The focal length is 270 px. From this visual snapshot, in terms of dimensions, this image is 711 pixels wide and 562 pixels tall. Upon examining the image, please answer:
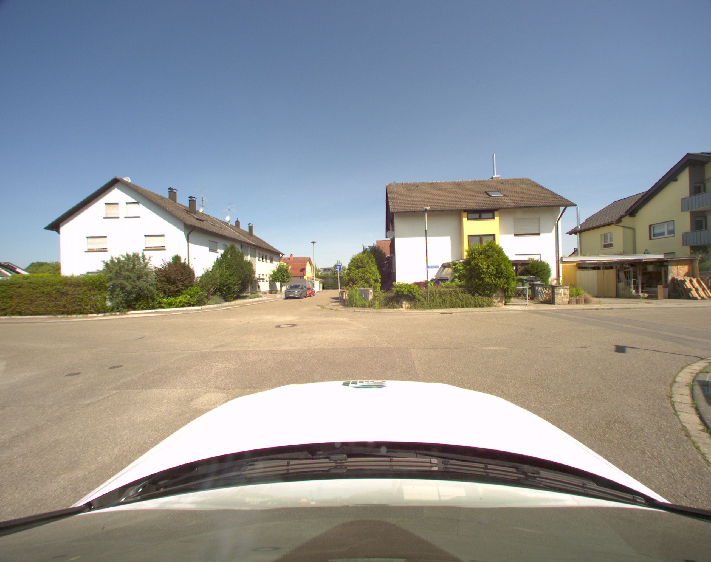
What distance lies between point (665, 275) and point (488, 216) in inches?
411

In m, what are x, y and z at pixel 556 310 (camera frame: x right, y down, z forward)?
(8.71, 1.38, 11.81)

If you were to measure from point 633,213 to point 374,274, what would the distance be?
26655 millimetres

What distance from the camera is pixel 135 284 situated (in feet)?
52.2

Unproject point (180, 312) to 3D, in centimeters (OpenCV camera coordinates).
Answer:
(-1111, 200, 1638)

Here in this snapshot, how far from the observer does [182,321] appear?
11646 millimetres

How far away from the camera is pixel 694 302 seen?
13.2m

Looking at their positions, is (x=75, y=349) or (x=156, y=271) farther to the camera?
(x=156, y=271)

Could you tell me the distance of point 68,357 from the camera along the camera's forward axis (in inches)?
234

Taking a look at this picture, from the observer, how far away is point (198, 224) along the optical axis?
23.3 m

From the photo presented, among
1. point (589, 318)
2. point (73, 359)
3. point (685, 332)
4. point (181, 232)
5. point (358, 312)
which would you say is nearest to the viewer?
point (73, 359)

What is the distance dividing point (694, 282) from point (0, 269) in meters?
59.7

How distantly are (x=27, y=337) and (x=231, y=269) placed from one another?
1502cm

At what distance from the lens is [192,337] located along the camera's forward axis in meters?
7.79

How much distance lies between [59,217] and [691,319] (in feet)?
122

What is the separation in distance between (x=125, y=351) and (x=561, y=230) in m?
25.9

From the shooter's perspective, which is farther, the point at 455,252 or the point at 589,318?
the point at 455,252

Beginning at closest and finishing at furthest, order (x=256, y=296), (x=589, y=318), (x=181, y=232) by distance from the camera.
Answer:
1. (x=589, y=318)
2. (x=181, y=232)
3. (x=256, y=296)

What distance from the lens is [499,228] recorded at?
19.9 m

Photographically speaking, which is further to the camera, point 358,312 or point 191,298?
point 191,298

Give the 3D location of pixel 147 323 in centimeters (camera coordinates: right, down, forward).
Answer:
(-919, 186, 1145)

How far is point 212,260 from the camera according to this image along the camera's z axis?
25.4m

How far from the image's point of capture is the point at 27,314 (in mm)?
15109
